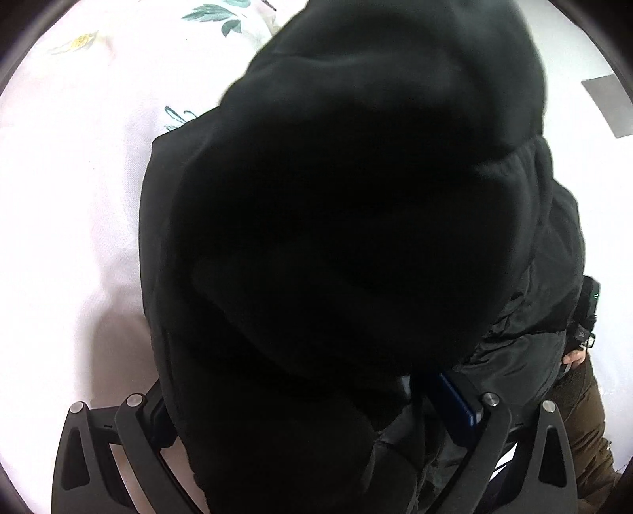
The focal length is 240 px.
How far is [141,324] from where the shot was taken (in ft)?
0.257

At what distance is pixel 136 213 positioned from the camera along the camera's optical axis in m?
0.078

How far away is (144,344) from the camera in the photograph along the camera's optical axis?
0.257 feet

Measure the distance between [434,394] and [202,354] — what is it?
8.3cm

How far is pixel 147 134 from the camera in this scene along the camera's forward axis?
79 millimetres

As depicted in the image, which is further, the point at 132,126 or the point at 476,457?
the point at 132,126

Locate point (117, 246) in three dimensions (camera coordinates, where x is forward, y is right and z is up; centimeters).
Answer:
(7.3, -7.8, 1.2)

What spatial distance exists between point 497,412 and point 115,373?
136 millimetres

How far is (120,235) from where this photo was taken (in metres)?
0.074

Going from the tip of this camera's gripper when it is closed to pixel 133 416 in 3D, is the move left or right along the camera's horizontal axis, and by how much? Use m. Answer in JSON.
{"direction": "left", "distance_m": 0.056}

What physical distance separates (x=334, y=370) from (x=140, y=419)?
63mm

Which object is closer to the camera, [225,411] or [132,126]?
[225,411]

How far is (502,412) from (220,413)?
0.083 meters

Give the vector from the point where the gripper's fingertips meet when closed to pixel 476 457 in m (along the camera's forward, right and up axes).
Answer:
(-0.092, 0.041, -0.011)

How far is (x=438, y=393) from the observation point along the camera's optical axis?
0.250ft

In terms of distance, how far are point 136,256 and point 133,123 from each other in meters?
0.065

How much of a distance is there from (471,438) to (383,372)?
0.038 m

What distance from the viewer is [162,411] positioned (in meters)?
0.059

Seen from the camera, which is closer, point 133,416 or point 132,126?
point 133,416

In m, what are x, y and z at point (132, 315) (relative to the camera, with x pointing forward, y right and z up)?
(0.076, -0.072, -0.016)

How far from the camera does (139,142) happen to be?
77 mm

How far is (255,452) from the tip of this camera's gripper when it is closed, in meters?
0.083

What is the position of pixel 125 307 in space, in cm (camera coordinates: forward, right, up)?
(7.4, -7.5, -1.3)

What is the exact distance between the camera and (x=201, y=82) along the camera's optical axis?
89 mm
